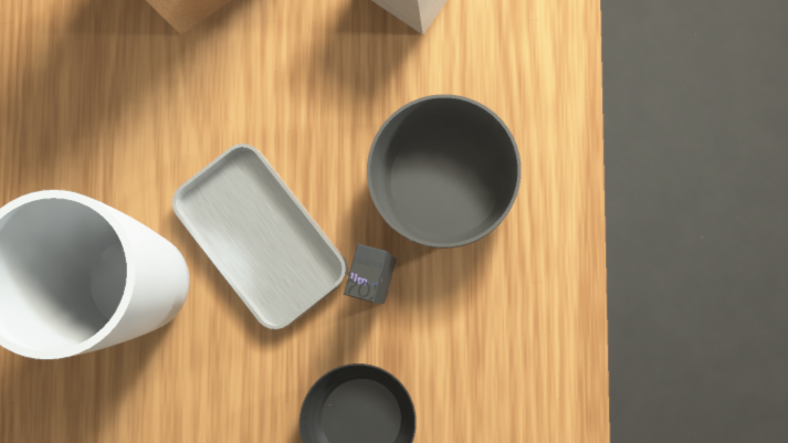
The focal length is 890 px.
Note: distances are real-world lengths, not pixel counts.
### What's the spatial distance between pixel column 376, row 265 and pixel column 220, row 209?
approx. 0.152 meters

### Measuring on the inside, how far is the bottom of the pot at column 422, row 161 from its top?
approx. 0.050 meters

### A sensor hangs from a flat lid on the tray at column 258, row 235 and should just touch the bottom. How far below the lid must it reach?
approx. 0.015 meters

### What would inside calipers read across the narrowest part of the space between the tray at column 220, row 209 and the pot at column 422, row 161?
approx. 0.044 meters

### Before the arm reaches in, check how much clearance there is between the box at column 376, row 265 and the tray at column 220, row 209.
approx. 0.011 meters

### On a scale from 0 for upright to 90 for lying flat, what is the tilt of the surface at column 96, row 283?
approx. 88 deg

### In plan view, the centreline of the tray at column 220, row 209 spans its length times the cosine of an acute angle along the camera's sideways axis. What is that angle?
approx. 52 deg

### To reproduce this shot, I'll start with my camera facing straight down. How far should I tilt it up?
approx. 8 deg

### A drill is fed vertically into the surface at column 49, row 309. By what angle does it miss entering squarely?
approx. 85 deg

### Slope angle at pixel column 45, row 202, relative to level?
approx. 86 deg

